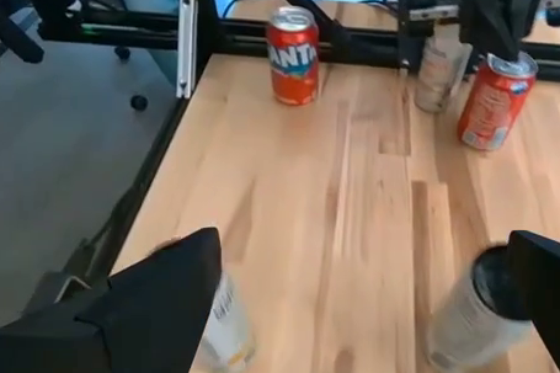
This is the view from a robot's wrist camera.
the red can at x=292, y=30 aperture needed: 62mm.
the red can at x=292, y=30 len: 127mm.
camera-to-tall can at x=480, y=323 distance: 262mm.
